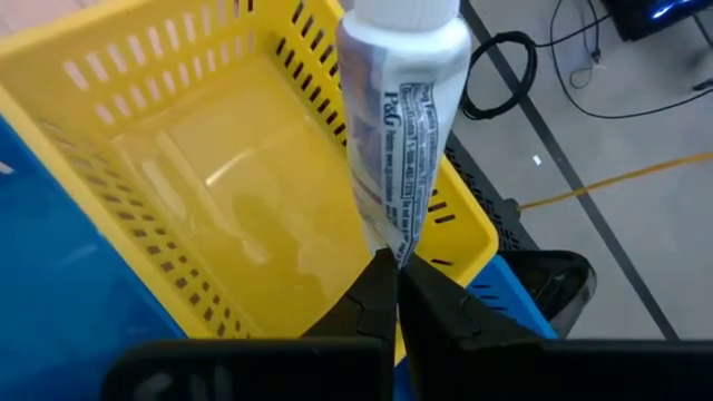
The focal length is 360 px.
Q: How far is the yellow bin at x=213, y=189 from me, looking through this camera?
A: approximately 16.6cm
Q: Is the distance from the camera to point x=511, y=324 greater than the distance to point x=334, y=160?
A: no
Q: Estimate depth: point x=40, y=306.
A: approximately 13.7cm
